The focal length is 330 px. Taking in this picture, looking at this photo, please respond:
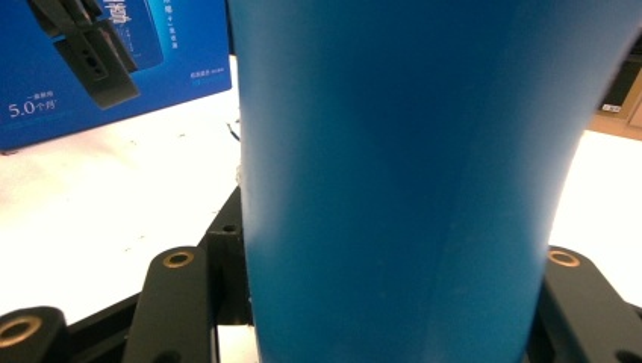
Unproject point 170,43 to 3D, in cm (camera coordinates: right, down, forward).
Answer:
(-16.0, -14.7, 34.9)

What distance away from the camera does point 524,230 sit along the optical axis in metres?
0.05

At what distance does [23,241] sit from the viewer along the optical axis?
18.4 centimetres

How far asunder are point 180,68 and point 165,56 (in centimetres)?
2.2

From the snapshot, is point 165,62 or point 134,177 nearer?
point 134,177

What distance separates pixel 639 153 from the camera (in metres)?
0.28

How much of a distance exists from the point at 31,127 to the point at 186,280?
0.31 m

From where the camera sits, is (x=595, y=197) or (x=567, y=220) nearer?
(x=567, y=220)

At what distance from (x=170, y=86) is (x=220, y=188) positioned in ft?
0.66

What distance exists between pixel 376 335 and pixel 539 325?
0.04 metres

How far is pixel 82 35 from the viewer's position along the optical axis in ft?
0.55

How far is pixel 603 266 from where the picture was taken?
171 millimetres

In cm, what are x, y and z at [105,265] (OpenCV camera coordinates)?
(-11.2, 4.4, 17.0)

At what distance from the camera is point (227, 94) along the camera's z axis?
42.0cm

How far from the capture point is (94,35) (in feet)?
0.56

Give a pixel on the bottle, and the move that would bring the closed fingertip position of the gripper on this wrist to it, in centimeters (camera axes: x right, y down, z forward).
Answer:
[402, 182], offset (0.2, -0.6, -6.9)

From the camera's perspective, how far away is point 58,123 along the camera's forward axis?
0.967 ft

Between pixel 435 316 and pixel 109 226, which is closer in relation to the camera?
pixel 435 316
